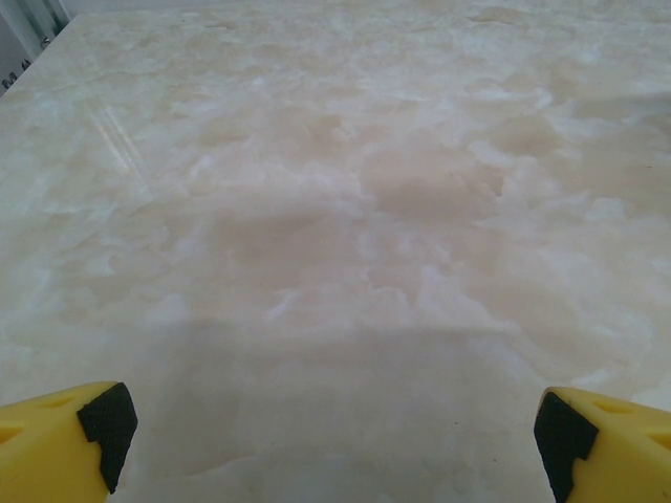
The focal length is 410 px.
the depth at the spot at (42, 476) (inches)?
2.7 inches or so.

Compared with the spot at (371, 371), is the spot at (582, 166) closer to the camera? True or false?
false

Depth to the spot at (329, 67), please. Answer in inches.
Close to 11.2 inches.

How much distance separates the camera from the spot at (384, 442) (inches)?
It's 5.4 inches away.

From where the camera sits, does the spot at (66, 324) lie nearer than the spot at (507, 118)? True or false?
true

